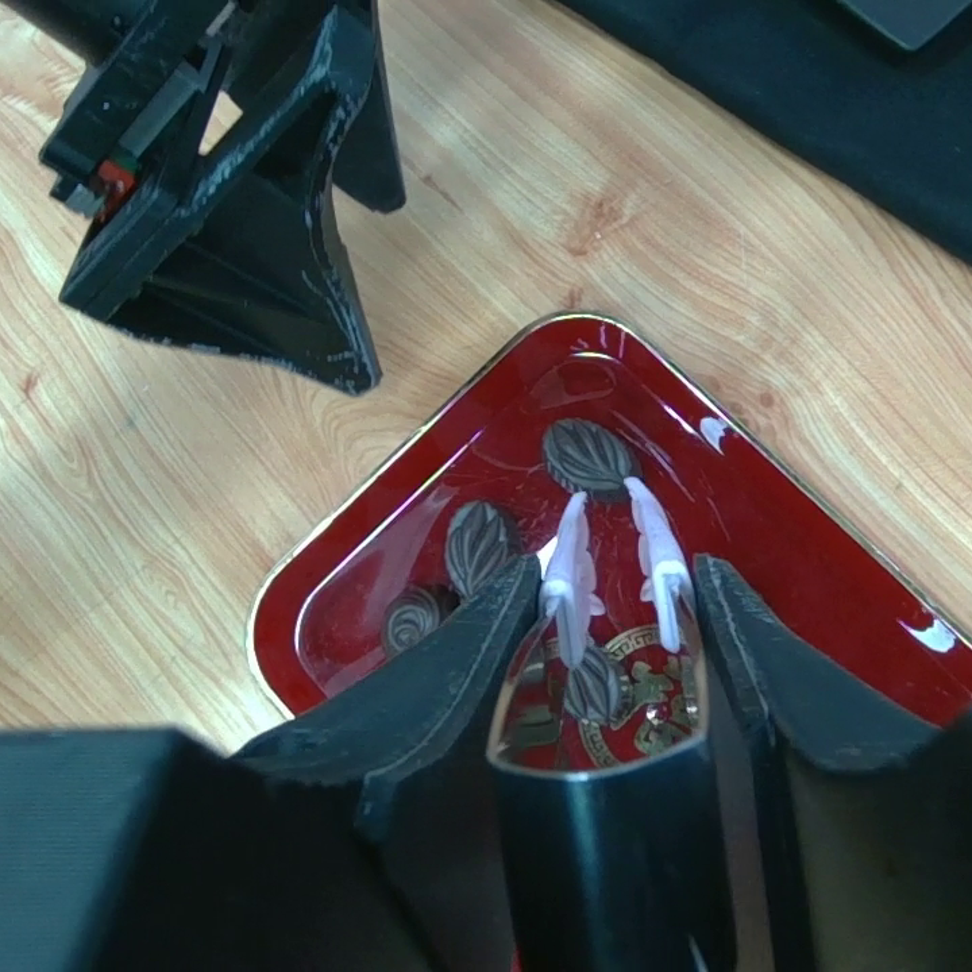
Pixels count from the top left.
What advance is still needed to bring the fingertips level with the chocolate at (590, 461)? 11.3 cm
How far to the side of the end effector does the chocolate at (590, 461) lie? left: 0.7 cm
